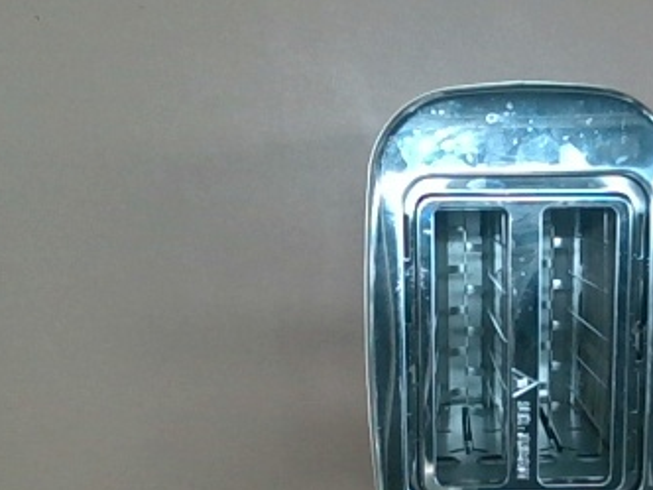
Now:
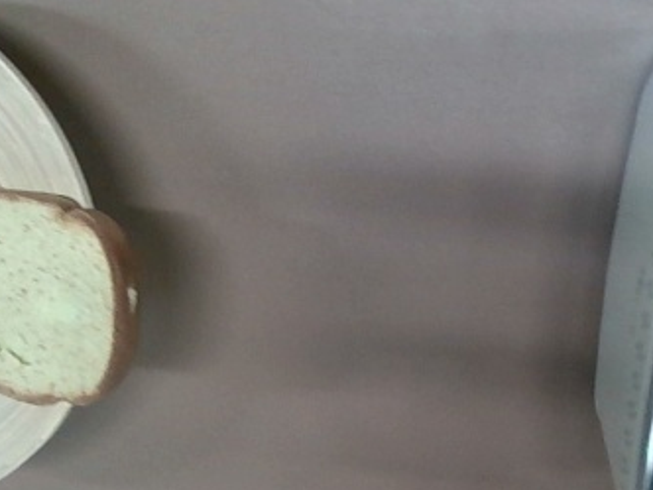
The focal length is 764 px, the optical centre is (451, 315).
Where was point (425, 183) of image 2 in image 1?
[233, 269]
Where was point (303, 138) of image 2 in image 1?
[129, 244]
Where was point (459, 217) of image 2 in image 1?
[264, 293]
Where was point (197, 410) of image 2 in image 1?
[59, 489]
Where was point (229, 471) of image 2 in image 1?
out of view
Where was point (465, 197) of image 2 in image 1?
[267, 276]
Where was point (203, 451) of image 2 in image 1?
out of view
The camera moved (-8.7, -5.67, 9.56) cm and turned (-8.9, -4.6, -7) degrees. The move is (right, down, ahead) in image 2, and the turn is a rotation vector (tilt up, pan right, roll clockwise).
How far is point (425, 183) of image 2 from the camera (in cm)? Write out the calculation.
In image 1: (233, 269)
Lens distortion: small
With the camera's turn undone = (233, 269) rotated by (8.9, 4.6, 7) degrees = (308, 127)
Disparity in x = 308 - 425 = -117 px
Pixels from centre = 308 - 451 = -143 px
Depth = (focal length × move right - pixels from centre × move ahead) / disparity = (764 × (-8.7) - (-143) × 9.56) / (-117) = (-6646.8 - (-1367.08)) / (-117) = -5279.72 / (-117) = 45.1 cm
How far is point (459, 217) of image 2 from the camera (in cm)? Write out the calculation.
In image 1: (264, 293)
Lens distortion: small
With the camera's turn undone = (264, 293) rotated by (8.9, 4.6, 7) degrees = (336, 155)
Disparity in x = 336 - 459 = -123 px
Pixels from centre = 336 - 451 = -115 px
Depth = (focal length × move right - pixels from centre × move ahead) / disparity = (764 × (-8.7) - (-115) × 9.56) / (-123) = (-6646.8 - (-1099.4)) / (-123) = -5547.4 / (-123) = 45.1 cm
